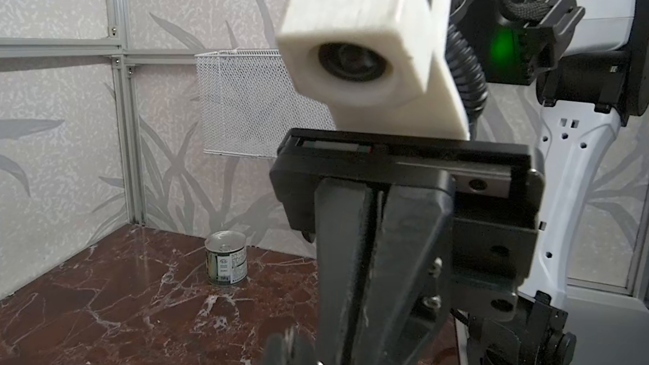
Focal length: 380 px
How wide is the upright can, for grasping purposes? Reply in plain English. About 7.0 cm across.
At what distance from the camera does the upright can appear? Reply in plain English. Roughly 65.5 cm.
